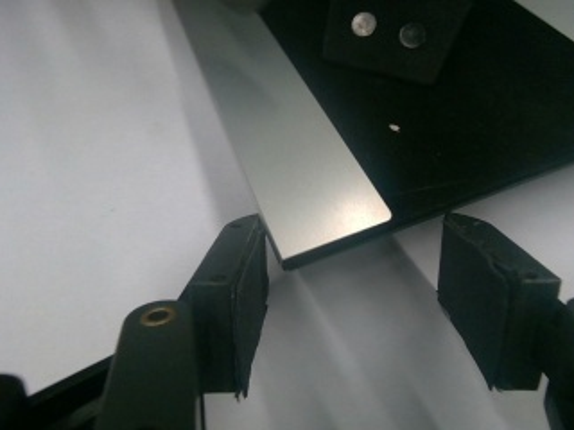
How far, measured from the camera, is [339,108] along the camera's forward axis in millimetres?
124

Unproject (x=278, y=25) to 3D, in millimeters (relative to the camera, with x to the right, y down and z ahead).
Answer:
(-3, -74, 153)

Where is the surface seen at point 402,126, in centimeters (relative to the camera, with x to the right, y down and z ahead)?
(3.6, -2.7, 11.8)

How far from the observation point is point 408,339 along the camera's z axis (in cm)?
10.2

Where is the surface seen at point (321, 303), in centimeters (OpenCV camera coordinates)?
(1.0, 2.5, 10.8)

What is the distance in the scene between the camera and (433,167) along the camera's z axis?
10.3cm

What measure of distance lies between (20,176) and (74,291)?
0.047 metres

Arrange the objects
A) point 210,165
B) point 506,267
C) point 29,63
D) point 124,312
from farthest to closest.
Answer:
point 29,63, point 210,165, point 124,312, point 506,267

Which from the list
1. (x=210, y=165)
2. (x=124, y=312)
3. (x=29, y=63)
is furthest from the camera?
(x=29, y=63)

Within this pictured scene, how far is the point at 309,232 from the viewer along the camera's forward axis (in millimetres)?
87

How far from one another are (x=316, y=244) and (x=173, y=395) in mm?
44

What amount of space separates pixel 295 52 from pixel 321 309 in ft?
0.303

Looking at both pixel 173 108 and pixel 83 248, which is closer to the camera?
pixel 83 248

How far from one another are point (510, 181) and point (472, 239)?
36 millimetres

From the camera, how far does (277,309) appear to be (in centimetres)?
10.7

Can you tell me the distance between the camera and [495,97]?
0.410ft

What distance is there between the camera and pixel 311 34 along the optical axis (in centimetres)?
15.0

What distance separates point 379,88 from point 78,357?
0.120 metres

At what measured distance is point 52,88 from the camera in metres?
0.150

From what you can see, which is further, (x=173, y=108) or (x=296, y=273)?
(x=173, y=108)

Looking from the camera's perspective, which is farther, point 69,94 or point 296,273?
point 69,94

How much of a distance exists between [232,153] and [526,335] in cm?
10.2

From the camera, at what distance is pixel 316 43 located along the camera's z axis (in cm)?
14.6
